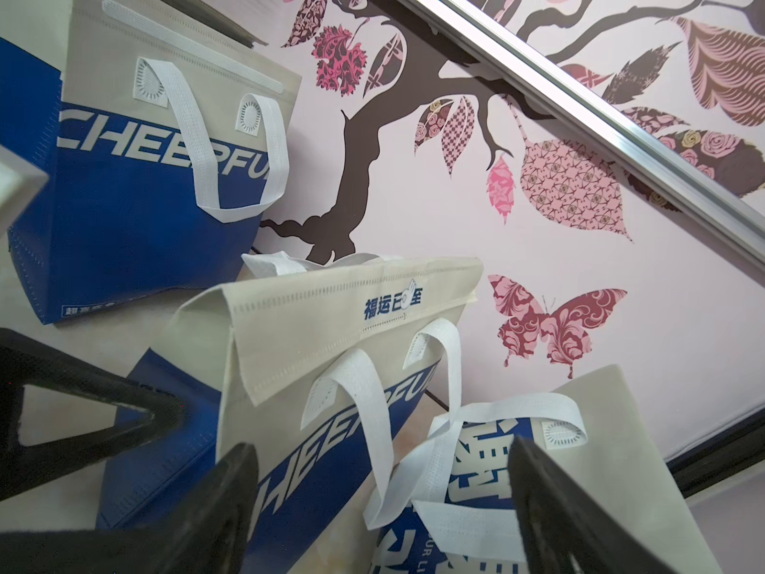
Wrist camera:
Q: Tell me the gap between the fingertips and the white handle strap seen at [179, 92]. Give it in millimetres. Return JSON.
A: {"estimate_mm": 314}
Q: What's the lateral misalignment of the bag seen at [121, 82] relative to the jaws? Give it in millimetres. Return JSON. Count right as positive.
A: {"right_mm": -207}
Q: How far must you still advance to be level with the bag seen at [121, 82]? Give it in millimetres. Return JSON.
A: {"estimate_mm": 224}
